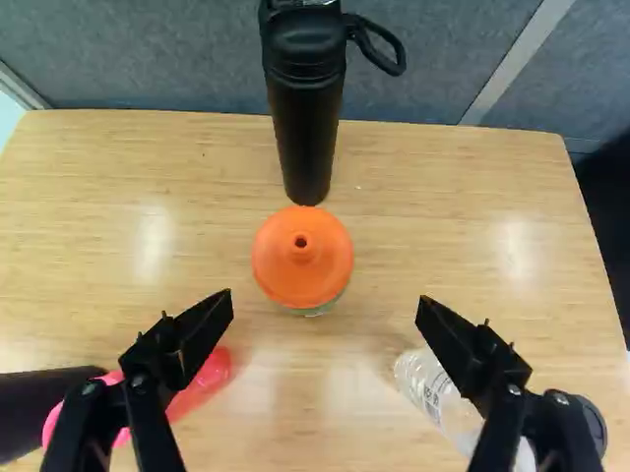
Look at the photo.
Question: When you look at this picture and think about how far things are from the camera, which would you say is nearer, the surface at (429, 424) or the surface at (231, 176)?
Answer: The surface at (429, 424).

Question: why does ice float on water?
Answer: Ice floats because it's less dense than liquid water.

Question: Give me the range from the camera to the surface at (278, 440). (in cm)
Answer: About 28.6cm.

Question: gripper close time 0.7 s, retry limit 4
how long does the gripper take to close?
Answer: The gripper takes 0.7 s to close.

Question: What's the difference between how far the surface at (156, 205) is and how far the surface at (129, 320) is from the camera, in cm?
Answer: About 5.4cm.

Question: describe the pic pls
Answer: A two-fingered gripper is over a wooden table with a standing black bottle, a round orange-topped object, a pink-red item and a clear bottle lying down.

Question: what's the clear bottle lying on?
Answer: The clear bottle is lying on the wooden table.

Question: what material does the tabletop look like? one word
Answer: Wood

Question: Out of the black bottle at (306, 147) and the orange cap at (302, 247), which is closer in?
Answer: The orange cap.

